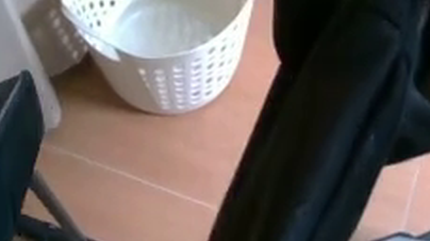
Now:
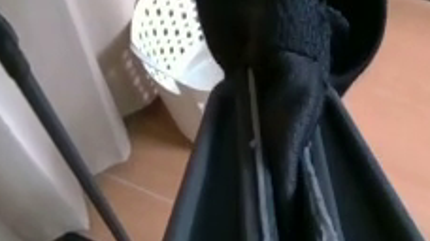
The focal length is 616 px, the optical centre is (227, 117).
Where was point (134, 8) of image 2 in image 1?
out of view
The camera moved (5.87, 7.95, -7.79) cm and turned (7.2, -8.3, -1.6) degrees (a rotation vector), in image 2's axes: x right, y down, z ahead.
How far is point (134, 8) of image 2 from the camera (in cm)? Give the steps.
In image 1: out of view, so can't triangulate
Estimated depth ≈ 120.5 cm
